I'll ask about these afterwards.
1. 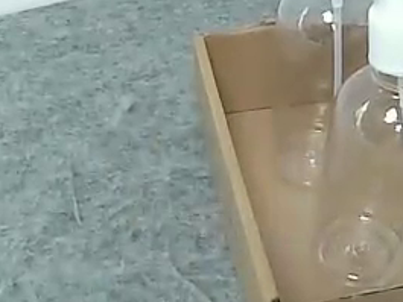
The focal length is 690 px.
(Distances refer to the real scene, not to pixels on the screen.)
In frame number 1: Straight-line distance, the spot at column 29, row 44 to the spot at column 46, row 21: 24 millimetres.
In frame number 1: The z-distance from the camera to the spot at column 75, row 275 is 302 millimetres.
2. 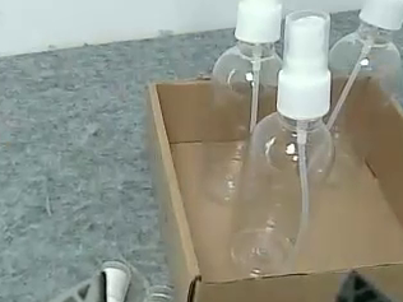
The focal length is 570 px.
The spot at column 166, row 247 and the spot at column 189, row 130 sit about 102 millimetres from each other.
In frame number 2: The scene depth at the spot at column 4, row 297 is 300 millimetres.
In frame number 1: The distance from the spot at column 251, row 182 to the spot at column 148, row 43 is 131 millimetres.
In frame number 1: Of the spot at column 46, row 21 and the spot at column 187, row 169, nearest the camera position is the spot at column 187, row 169.
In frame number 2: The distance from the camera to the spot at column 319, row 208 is 371 millimetres.
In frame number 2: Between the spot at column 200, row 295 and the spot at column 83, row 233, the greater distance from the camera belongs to the spot at column 83, row 233.
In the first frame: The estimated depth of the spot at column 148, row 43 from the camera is 424 millimetres.
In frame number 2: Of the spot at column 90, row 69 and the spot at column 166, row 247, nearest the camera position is the spot at column 166, row 247.
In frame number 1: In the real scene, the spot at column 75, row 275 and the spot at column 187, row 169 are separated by 80 millimetres, point to point.
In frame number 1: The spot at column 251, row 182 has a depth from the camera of 336 millimetres.
